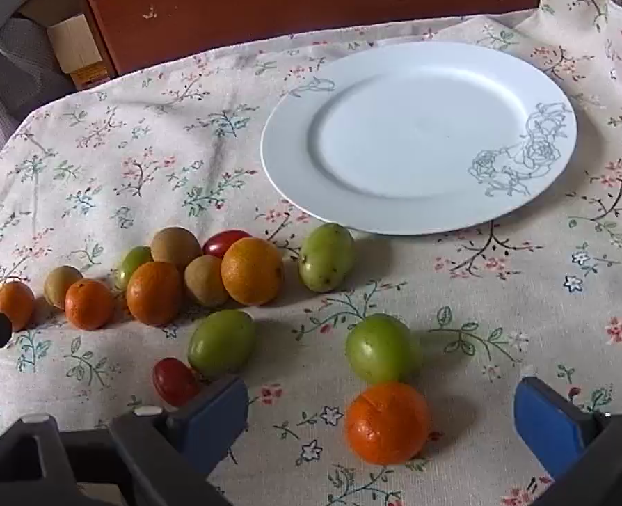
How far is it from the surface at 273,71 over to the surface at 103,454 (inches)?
approx. 15.0in

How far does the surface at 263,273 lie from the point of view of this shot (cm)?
approx. 25.1cm

